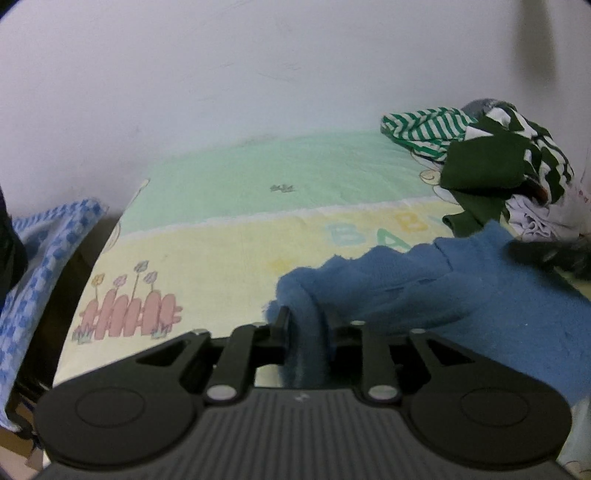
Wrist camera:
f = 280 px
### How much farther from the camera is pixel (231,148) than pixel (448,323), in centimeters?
33.1cm.

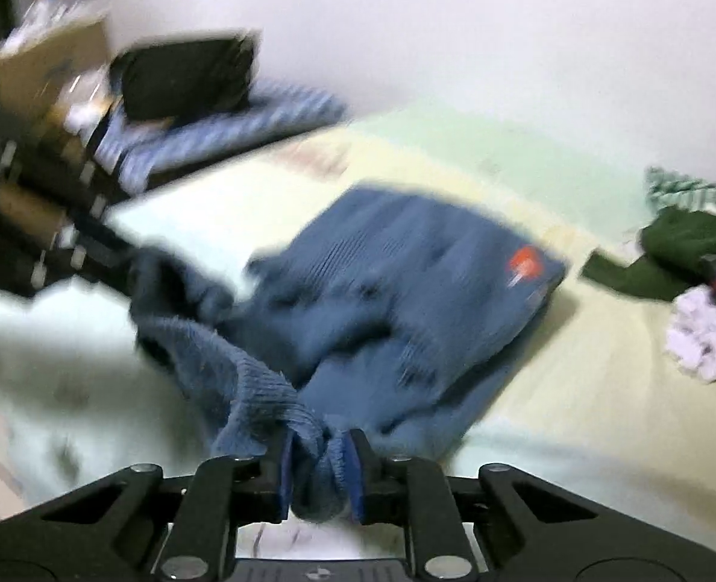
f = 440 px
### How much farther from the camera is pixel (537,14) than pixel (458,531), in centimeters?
51.2cm.

